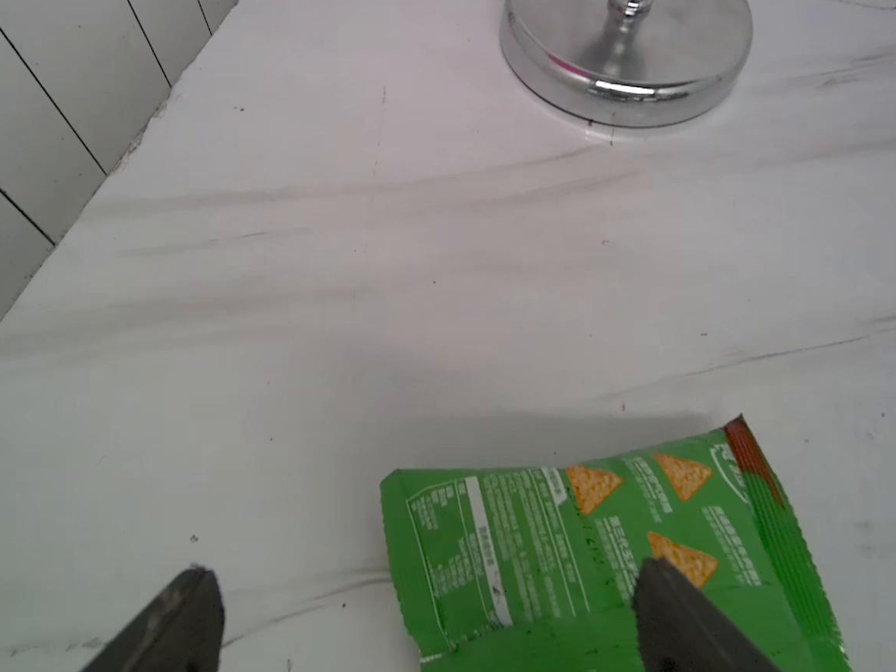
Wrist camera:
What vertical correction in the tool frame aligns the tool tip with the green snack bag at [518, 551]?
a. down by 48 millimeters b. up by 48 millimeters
a. down by 48 millimeters
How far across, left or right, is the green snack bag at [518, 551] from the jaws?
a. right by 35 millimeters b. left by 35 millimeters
a. right by 35 millimeters
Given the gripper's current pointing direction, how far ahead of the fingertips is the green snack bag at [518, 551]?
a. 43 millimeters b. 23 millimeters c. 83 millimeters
a. 43 millimeters
